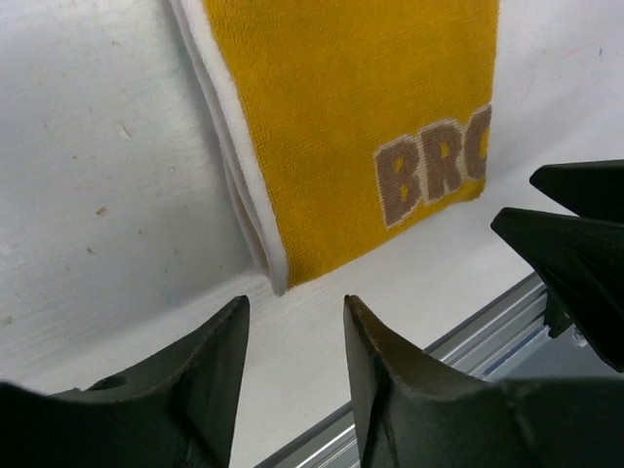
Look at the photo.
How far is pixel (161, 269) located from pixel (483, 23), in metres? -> 0.17 metres
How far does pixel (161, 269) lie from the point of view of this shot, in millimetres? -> 152 millimetres
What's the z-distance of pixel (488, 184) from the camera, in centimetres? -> 24 centimetres
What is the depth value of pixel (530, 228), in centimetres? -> 17 centimetres
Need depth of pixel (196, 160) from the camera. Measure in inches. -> 6 inches
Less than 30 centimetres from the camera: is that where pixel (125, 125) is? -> yes
